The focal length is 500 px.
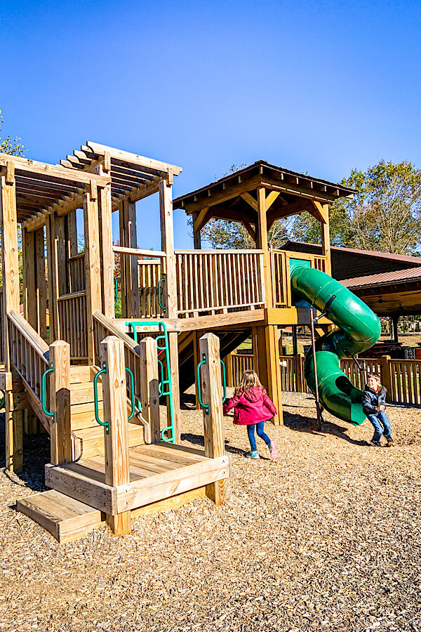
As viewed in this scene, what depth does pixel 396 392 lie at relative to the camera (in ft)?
41.5

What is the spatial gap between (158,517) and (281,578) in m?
1.42

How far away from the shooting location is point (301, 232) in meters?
38.5

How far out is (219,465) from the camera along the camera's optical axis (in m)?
5.24

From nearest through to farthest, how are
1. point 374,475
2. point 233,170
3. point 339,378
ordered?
point 374,475, point 339,378, point 233,170

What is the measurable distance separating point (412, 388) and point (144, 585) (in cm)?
1136

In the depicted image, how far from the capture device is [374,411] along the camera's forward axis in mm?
8484

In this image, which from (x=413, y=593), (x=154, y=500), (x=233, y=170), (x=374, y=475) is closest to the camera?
(x=413, y=593)

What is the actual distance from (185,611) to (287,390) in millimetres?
12569

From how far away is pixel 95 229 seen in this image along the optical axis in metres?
7.65

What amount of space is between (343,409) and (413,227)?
109 feet

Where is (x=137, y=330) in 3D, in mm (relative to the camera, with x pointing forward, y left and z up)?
(8125, 1183, -234)

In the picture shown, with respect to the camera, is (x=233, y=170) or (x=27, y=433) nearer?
(x=27, y=433)

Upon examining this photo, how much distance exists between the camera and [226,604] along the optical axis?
3455 millimetres

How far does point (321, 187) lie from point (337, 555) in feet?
30.9

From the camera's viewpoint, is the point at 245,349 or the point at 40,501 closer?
the point at 40,501

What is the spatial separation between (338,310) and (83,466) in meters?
6.46

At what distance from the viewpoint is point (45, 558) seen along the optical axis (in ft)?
13.4

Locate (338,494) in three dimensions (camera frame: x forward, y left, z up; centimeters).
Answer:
(598, -154, -214)

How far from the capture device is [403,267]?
19.0 metres

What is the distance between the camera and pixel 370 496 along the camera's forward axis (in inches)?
234

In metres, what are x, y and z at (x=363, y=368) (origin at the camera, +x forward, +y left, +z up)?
(13.43, -4.13, -1.41)

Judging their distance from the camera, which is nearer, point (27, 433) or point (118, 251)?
point (118, 251)
